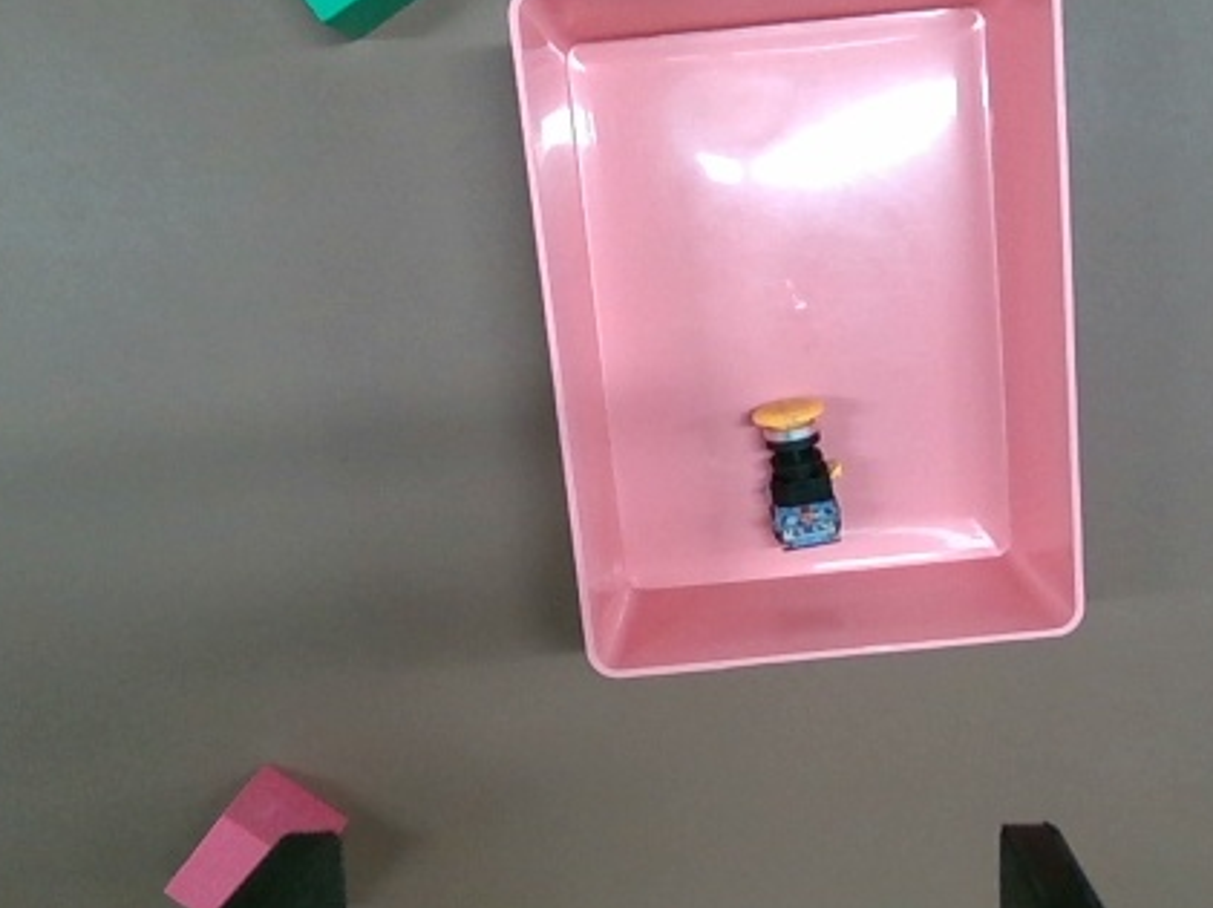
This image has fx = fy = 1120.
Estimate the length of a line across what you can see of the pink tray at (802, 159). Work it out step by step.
Real size ~ 24.3 cm
Edge pixels: (552, 332), (1069, 285)
Apparent size = sqrt((1069 - 552)**2 + (332 - 285)**2) = 519 px
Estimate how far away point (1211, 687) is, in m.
0.645
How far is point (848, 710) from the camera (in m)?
0.645
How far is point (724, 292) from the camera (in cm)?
60.0
